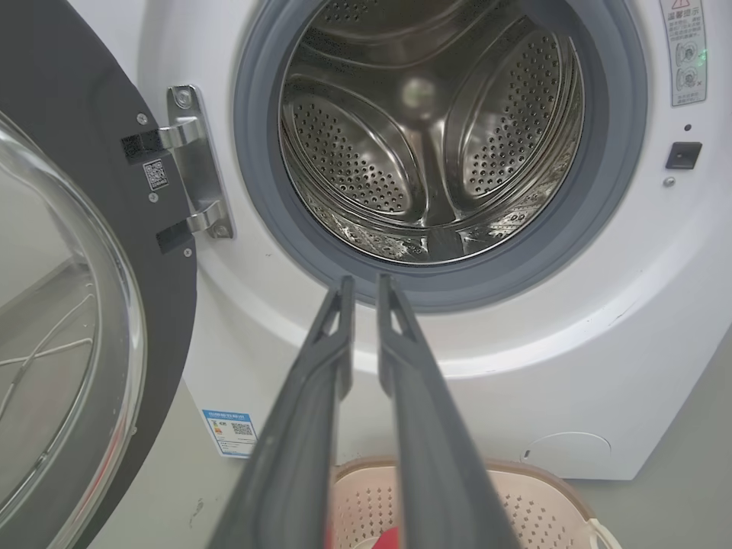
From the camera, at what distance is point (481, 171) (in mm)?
713

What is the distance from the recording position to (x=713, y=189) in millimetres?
300

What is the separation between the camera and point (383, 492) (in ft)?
1.540

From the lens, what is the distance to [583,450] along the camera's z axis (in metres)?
0.497

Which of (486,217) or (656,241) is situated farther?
(486,217)

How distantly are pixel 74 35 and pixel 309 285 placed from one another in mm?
276

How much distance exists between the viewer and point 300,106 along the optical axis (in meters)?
0.684

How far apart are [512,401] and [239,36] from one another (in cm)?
46.4

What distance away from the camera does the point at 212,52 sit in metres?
0.297

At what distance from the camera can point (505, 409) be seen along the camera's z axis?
462 millimetres

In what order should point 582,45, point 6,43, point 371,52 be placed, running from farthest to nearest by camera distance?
point 371,52, point 582,45, point 6,43

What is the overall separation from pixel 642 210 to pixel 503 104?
1.327ft

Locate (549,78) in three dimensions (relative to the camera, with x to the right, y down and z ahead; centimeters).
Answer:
(31.4, -33.5, 62.7)

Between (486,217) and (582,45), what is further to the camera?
(486,217)

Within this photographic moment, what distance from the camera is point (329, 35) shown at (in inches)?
23.65

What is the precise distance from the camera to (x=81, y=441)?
0.791 feet

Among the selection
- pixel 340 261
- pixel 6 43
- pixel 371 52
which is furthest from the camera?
pixel 371 52

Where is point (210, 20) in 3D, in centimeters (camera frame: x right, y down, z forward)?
(-12.0, -19.5, 28.4)

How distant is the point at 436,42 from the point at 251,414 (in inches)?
24.83

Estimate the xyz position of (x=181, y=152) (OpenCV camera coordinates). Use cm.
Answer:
(-16.2, -10.8, 33.1)

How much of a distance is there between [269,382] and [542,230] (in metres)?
0.363

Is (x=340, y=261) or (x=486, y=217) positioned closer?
(x=340, y=261)

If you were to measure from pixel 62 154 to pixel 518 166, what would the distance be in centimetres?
68.3
